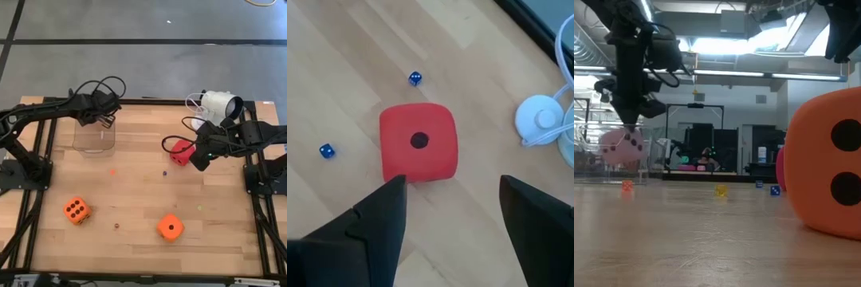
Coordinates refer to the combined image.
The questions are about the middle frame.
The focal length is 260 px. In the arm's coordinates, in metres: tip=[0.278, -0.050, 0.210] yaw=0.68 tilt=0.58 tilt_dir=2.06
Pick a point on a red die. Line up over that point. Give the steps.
Red die: pixel (417, 143)
Spot straight below the gripper: (419, 194)
Offset right in the image ≈ -0.008 m
Offset up in the image ≈ 0.049 m
Image right, in the arm's axes = (cos(yaw), sin(yaw)) = (cos(0.68), sin(0.68)) = (0.778, 0.629)
Image up, in the arm's axes = (-sin(yaw), cos(yaw)) = (-0.629, 0.778)
Move = offset right × image right + offset up × image up = -0.008 × (0.778, 0.629) + 0.049 × (-0.629, 0.778) = (-0.037, 0.033) m
New position = tip + move = (0.278, -0.050) + (-0.037, 0.033) = (0.241, -0.017) m
Distance to move = √((-0.037)² + 0.033²) = 0.050 m
Lined up before the move (within 0.02 m)? 0.050 ≥ 0.02, so no
